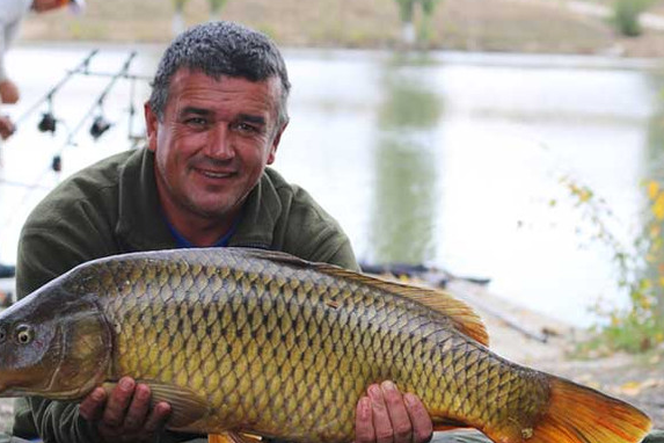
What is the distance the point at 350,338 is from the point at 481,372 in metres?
0.17

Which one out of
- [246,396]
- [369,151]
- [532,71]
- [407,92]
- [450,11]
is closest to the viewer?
[246,396]

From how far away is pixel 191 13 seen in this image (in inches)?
1580

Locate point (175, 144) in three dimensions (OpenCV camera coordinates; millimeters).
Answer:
(-229, -113, 1980)

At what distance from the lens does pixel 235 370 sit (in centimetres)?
165

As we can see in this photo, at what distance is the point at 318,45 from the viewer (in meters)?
36.6

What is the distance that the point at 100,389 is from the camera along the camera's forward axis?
1625 mm

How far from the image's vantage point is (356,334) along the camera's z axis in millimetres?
1714

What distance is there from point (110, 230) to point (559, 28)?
131 ft

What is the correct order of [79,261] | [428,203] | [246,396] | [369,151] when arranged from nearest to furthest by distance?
[246,396], [79,261], [428,203], [369,151]

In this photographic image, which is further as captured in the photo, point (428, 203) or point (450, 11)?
point (450, 11)

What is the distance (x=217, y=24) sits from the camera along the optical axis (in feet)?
6.51

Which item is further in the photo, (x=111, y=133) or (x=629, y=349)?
(x=111, y=133)

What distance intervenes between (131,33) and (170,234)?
34542mm

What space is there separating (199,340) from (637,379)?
10.2ft

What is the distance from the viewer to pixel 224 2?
37.5 metres

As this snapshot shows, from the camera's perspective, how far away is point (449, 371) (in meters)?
1.72

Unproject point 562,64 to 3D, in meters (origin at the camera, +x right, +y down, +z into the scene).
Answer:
(5.57, -3.80, 32.97)

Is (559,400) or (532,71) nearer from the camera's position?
(559,400)

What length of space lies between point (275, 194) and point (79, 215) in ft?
1.03

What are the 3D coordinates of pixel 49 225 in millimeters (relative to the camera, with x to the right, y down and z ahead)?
(-415, 6, 1984)

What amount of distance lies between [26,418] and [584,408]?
3.01 ft

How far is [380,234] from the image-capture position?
8.04 meters
